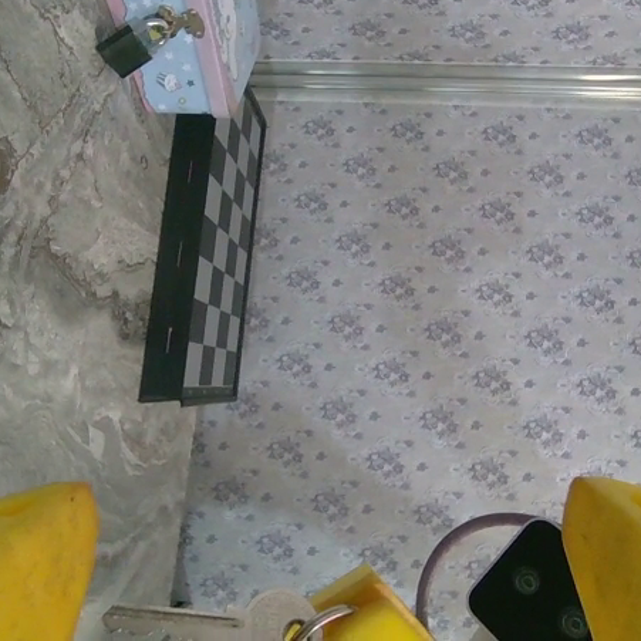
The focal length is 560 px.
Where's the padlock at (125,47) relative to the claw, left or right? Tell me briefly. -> Should be left.
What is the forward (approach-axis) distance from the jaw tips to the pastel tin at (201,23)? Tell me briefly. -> Roughly 14.9 in ahead of the tips.
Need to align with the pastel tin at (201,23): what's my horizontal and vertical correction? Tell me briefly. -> Approximately 3.6 in left and 3.1 in up.
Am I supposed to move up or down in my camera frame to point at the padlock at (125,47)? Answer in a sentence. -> Camera frame says up.
